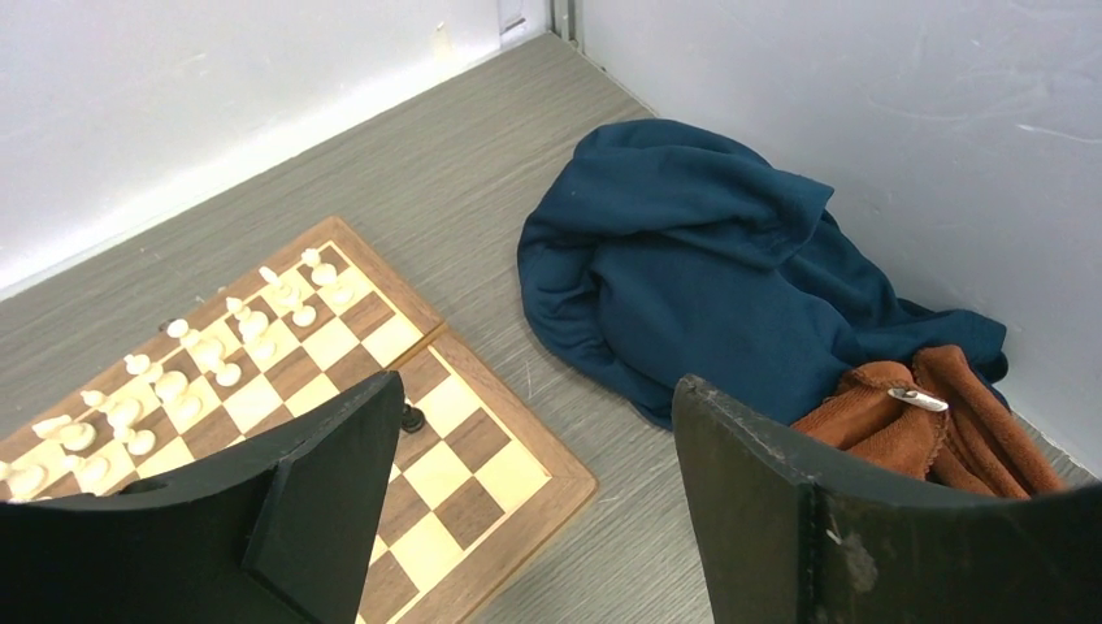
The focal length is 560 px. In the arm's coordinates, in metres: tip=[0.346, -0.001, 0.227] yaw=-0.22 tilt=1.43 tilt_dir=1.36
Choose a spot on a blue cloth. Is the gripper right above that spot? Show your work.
Blue cloth: at (689, 274)
Spot straight below the gripper: (572, 541)
Error right in the picture ≈ 0.076 m
Error up in the picture ≈ 0.129 m
Picture right, in the arm's axes = (cos(yaw), sin(yaw)) = (cos(-0.22), sin(-0.22)) = (0.976, -0.218)
Picture up, in the arm's axes = (-sin(yaw), cos(yaw)) = (0.218, 0.976)
Move = error right · picture right + error up · picture up = 0.076 · (0.976, -0.218) + 0.129 · (0.218, 0.976) = (0.102, 0.109) m
New position = tip + move = (0.346, -0.001) + (0.102, 0.109) = (0.448, 0.108) m
Length of the move = √(0.102² + 0.109²) = 0.149 m
Lined up (within 0.02 m)? 0.149 ≥ 0.02, so no
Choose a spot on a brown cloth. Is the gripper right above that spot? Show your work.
Brown cloth: at (928, 415)
Spot straight below the gripper: (572, 541)
Error right in the picture ≈ 0.187 m
Error up in the picture ≈ 0.043 m
Picture right, in the arm's axes = (cos(yaw), sin(yaw)) = (cos(-0.22), sin(-0.22)) = (0.976, -0.218)
Picture up, in the arm's axes = (-sin(yaw), cos(yaw)) = (0.218, 0.976)
Move = error right · picture right + error up · picture up = 0.187 · (0.976, -0.218) + 0.043 · (0.218, 0.976) = (0.192, 0.001) m
New position = tip + move = (0.346, -0.001) + (0.192, 0.001) = (0.538, 0.000) m
Length of the move = √(0.192² + 0.001²) = 0.192 m
Lined up (within 0.02 m)? 0.192 ≥ 0.02, so no
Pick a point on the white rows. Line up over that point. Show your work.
White rows: at (209, 350)
Spot straight below the gripper: (572, 541)
Error right in the picture ≈ -0.242 m
Error up in the picture ≈ 0.121 m
Picture right, in the arm's axes = (cos(yaw), sin(yaw)) = (cos(-0.22), sin(-0.22)) = (0.976, -0.218)
Picture up, in the arm's axes = (-sin(yaw), cos(yaw)) = (0.218, 0.976)
Move = error right · picture right + error up · picture up = -0.242 · (0.976, -0.218) + 0.121 · (0.218, 0.976) = (-0.210, 0.171) m
New position = tip + move = (0.346, -0.001) + (-0.210, 0.171) = (0.136, 0.170) m
Length of the move = √((-0.210)² + 0.171²) = 0.271 m
Lined up to begin with (within 0.02 m)? 0.271 ≥ 0.02, so no
